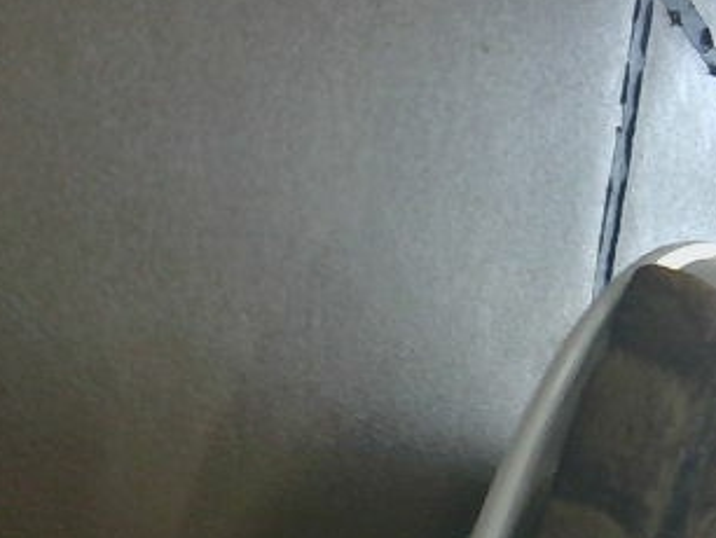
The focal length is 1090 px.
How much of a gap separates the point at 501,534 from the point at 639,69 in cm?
15.7

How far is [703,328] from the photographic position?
0.553 feet

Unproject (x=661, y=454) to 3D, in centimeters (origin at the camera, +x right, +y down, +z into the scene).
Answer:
(4.7, 2.9, 17.0)

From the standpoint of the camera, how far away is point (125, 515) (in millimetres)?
137

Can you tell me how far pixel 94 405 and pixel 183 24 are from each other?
0.050 meters

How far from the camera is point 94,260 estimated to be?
0.131 m

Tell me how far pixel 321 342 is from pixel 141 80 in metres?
0.053

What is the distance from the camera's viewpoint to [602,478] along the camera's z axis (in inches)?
6.87

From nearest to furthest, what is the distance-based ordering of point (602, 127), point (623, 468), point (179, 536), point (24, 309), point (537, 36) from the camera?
1. point (24, 309)
2. point (179, 536)
3. point (623, 468)
4. point (537, 36)
5. point (602, 127)

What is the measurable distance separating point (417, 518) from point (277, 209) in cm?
6.7

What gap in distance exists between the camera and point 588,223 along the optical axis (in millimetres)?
249

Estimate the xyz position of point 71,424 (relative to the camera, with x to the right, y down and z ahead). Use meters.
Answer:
(-0.034, 0.019, 0.130)

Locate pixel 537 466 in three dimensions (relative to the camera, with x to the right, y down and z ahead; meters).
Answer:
(0.026, 0.029, 0.159)

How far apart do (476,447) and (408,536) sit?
0.089 feet

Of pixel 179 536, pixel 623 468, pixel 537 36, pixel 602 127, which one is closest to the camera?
pixel 179 536

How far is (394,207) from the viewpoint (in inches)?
7.25

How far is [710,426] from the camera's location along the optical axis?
16.6 centimetres

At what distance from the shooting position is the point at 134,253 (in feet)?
0.448

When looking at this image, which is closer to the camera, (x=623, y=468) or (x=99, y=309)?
(x=99, y=309)

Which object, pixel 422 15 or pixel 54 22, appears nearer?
pixel 54 22

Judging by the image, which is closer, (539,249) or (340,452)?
(340,452)

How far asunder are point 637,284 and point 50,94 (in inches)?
3.87

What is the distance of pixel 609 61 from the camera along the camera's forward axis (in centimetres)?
25.6
